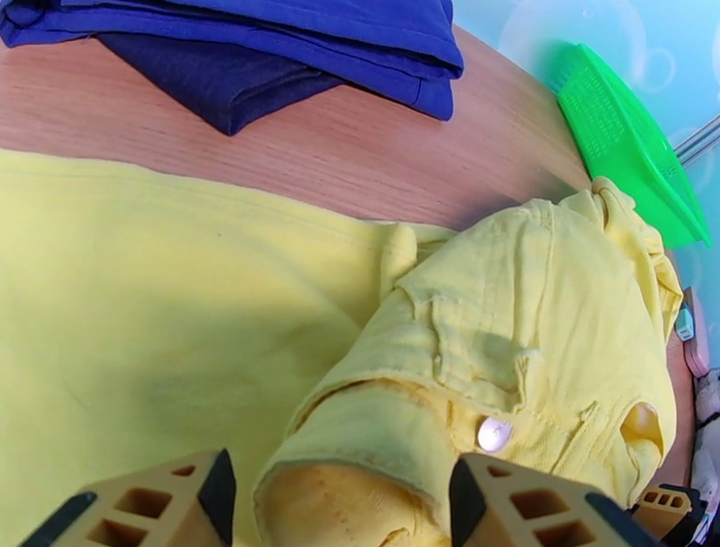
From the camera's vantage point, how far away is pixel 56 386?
12.0 centimetres

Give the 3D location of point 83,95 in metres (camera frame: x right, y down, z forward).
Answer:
(-0.155, -0.101, 0.171)

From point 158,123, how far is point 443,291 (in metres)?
0.170

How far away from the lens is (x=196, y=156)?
0.632ft

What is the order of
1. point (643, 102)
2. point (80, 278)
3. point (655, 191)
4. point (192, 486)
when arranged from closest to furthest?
point (192, 486) → point (80, 278) → point (655, 191) → point (643, 102)

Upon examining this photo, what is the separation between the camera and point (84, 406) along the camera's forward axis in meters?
0.123

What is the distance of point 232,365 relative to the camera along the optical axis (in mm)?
160

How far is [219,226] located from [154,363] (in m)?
0.071

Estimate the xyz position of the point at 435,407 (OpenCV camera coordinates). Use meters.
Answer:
(0.027, 0.048, 0.139)

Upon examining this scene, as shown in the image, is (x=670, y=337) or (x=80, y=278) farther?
(x=670, y=337)

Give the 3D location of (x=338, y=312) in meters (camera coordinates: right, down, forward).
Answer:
(-0.010, 0.018, 0.193)

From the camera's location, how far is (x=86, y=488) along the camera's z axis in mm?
61

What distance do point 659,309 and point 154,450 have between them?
31.5 centimetres

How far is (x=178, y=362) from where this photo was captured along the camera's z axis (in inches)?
5.88

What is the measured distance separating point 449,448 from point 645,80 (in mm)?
735

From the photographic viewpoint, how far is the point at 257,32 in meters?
0.211

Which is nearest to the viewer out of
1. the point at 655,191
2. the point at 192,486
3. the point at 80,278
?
the point at 192,486

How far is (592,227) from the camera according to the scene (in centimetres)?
23.3

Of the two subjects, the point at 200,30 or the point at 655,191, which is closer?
the point at 200,30

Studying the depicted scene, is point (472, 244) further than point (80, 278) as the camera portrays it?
Yes

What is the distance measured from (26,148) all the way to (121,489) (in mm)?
182

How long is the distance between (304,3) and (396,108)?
0.353 ft

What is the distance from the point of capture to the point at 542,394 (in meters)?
0.162
